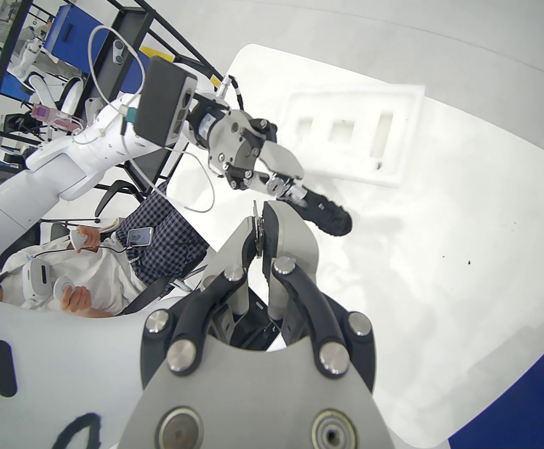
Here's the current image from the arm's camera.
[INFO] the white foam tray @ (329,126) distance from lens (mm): 472
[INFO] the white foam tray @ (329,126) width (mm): 216
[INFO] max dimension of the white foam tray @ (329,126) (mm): 313
